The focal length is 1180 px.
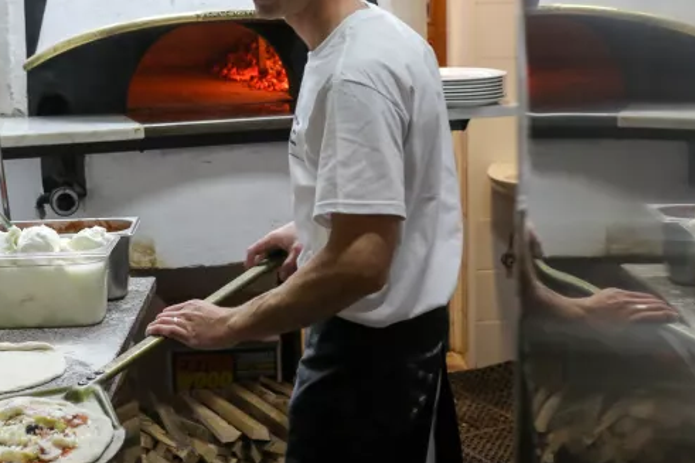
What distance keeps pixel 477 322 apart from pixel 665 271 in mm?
4449

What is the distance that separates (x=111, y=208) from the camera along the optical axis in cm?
342

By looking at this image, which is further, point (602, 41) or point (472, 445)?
point (472, 445)

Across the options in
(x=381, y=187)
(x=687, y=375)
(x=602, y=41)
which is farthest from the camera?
(x=381, y=187)

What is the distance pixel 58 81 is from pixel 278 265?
1.34 meters

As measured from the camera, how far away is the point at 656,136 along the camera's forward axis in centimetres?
47

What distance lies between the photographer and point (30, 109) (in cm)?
352

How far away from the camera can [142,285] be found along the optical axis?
9.29 feet

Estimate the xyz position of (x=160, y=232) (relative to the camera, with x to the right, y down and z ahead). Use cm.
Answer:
(-54, 1, 348)

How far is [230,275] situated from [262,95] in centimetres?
59

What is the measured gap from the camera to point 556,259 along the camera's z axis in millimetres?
681

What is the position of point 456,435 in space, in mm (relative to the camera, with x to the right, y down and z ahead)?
(215, 402, 2310)

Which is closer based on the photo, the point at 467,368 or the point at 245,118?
the point at 245,118

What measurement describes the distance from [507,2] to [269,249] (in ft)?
7.69

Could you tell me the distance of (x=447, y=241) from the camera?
7.10 feet

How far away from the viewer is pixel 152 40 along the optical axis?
142 inches

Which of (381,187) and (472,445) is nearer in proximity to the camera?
(381,187)

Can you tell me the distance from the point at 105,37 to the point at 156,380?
1018 millimetres

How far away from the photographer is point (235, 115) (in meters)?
3.51

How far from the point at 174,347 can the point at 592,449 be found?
3.18 m

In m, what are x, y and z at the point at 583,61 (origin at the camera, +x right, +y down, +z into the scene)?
(0.12, -0.09, 0.60)

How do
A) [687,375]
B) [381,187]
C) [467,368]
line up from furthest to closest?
[467,368]
[381,187]
[687,375]

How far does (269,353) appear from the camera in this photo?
381cm
